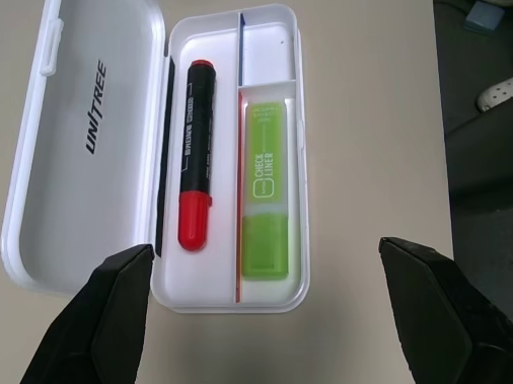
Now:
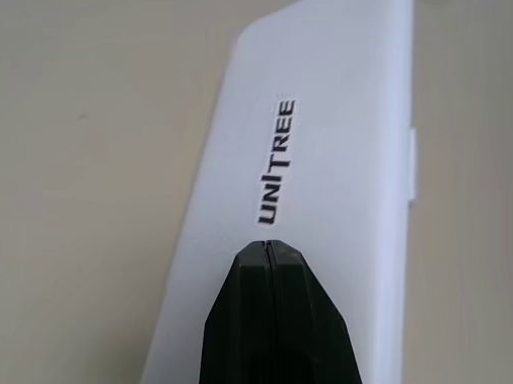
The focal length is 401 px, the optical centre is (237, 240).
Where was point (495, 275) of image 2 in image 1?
[375, 155]
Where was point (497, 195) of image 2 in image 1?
[375, 95]
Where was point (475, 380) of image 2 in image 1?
[365, 230]
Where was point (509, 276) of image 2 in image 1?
[386, 153]
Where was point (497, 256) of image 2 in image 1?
[376, 141]
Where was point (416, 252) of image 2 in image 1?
[317, 152]
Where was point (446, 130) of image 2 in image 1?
[334, 53]
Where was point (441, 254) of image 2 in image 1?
[336, 149]
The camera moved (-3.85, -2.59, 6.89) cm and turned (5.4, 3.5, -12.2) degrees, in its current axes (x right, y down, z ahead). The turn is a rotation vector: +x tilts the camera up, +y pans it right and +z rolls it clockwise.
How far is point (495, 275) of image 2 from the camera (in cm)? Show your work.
Same point in image 1: (375, 155)
Lens distortion: small
With the camera's turn undone = (375, 155) rotated by (-5.4, -3.5, 12.2) degrees = (357, 222)
Shift in x = 357 − 495 = -138 px
Pixels from centre = 357 − 237 = 120 px
Depth = (focal length × move right − pixels from centre × move ahead) ÷ shift = (401 × (-3.85) − 120 × 6.89) ÷ (-138) = (-1543.85 − 826.8) ÷ (-138) = -2370.65 ÷ (-138) = 17.2 cm
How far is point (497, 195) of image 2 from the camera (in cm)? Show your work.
Same point in image 1: (375, 95)
Lens distortion: small
With the camera's turn undone = (375, 95) rotated by (-5.4, -3.5, 12.2) degrees = (367, 167)
Shift in x = 367 − 497 = -130 px
Pixels from centre = 367 − 237 = 130 px
Depth = (focal length × move right − pixels from centre × move ahead) ÷ shift = (401 × (-3.85) − 130 × 6.89) ÷ (-130) = (-1543.85 − 895.7) ÷ (-130) = -2439.55 ÷ (-130) = 18.8 cm
